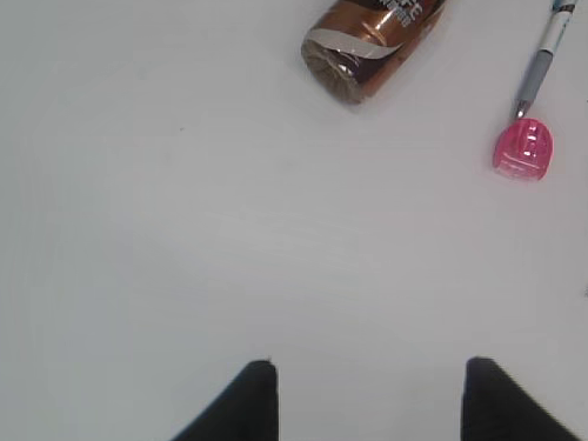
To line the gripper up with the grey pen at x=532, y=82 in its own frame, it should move 11.9cm right and 3.5cm up.
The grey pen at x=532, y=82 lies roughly 35.1cm from the fingertips.
